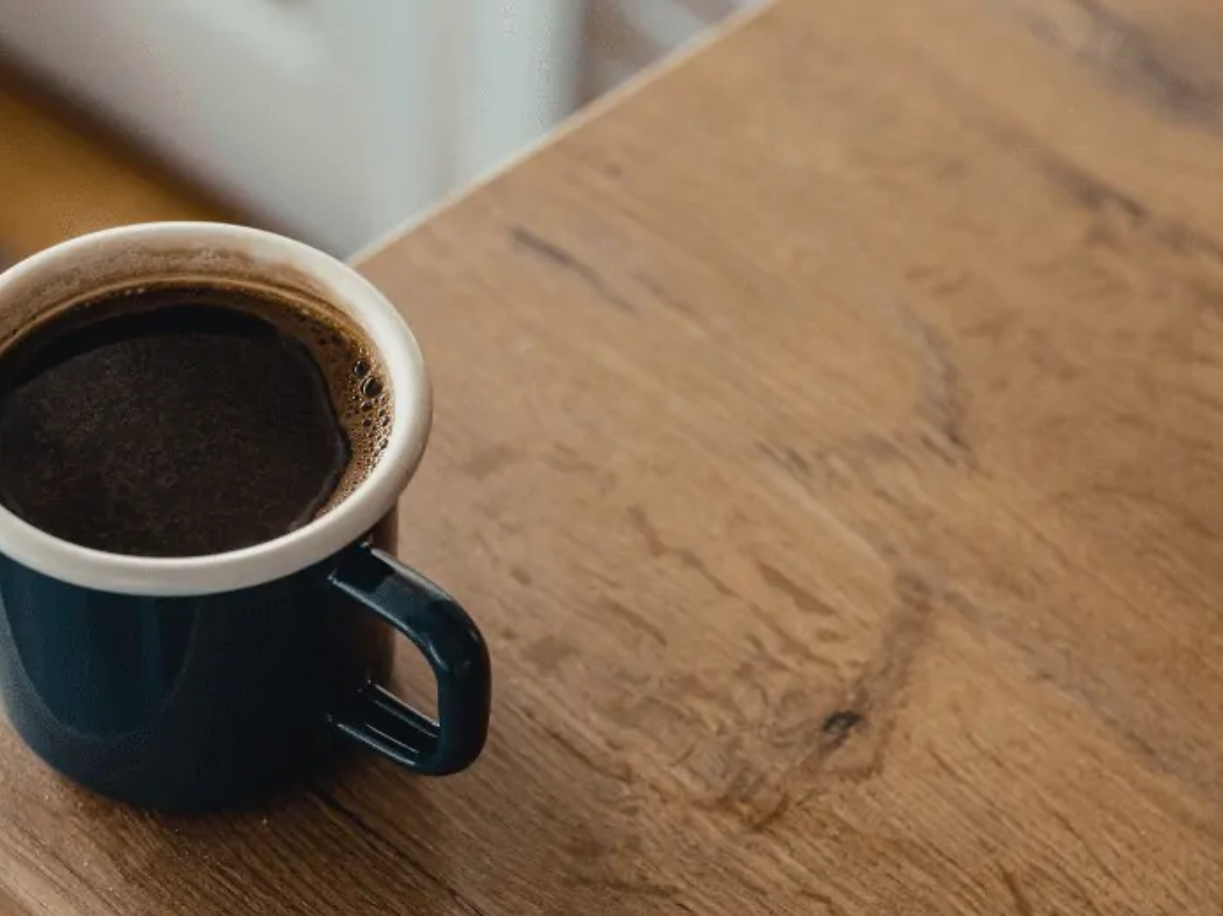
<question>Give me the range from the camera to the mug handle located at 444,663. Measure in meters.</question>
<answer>Looks like 0.528 m.</answer>
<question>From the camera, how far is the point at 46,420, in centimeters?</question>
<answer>It's roughly 55.1 cm from the lens.</answer>
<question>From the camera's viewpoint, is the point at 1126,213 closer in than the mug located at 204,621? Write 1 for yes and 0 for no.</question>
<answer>0</answer>
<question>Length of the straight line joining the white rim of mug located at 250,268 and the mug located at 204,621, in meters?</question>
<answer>Best guess: 0.077 m.</answer>
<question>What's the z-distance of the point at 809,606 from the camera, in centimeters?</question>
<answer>Its depth is about 61.4 cm.</answer>
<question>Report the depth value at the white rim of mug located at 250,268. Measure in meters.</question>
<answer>Approximately 0.568 m.</answer>
